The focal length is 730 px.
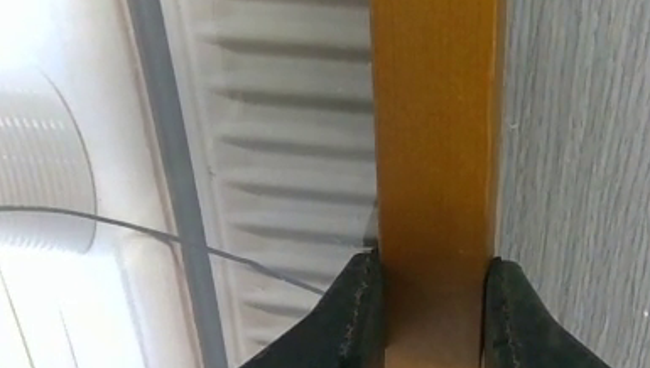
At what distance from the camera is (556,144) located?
8.00 inches

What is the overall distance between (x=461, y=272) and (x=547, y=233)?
0.095 meters

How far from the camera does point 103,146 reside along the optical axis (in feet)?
0.757

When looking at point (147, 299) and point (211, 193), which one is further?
point (147, 299)

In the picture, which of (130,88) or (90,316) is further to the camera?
(90,316)

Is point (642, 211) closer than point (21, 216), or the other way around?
point (642, 211)

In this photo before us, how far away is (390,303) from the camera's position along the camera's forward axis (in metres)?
0.138

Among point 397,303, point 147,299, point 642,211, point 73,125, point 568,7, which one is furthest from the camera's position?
point 147,299

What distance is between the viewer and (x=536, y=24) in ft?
0.623

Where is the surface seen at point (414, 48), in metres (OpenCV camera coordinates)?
(0.014, -0.021, 0.115)

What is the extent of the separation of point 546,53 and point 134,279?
0.150 metres

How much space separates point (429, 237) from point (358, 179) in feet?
0.293

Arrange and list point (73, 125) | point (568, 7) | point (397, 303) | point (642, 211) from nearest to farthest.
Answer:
point (397, 303) → point (568, 7) → point (642, 211) → point (73, 125)

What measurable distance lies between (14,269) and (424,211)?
0.579ft

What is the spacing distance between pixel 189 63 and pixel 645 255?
0.147 metres

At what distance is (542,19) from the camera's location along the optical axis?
18.9 centimetres

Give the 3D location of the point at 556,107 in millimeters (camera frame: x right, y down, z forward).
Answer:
(65, -22, 198)

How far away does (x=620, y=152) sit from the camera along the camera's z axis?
7.89 inches

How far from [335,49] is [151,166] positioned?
0.069 m

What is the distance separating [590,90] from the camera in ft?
0.639

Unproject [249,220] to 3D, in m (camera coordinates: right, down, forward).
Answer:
(-0.022, 0.011, 0.232)

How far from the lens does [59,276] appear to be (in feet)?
0.837

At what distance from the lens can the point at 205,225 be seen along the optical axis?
23.6 centimetres
